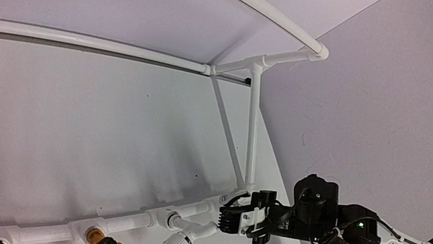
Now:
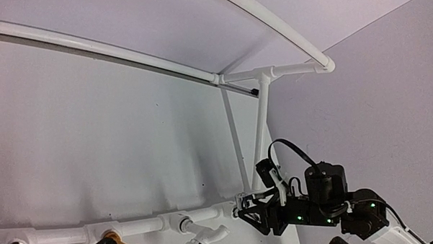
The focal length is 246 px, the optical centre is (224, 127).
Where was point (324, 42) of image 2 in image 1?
[318, 28]
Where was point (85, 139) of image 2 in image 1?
[69, 134]
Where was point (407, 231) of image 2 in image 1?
moved
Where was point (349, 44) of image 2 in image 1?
[343, 30]
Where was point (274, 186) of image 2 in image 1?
moved
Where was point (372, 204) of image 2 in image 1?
moved
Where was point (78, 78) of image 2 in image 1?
[62, 71]
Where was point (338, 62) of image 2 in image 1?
[332, 48]
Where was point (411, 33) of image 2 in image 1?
[407, 19]
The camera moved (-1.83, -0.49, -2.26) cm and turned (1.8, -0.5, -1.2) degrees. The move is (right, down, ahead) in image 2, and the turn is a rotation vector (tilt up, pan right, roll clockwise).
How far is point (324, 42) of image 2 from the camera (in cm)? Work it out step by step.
Match in image 1: (318, 28)
Lens distortion: too large to triangulate
Depth ~ 77.2 cm
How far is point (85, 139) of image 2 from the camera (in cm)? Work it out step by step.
Match in image 1: (69, 134)
Lens distortion: too large to triangulate
Depth ~ 41.5 cm
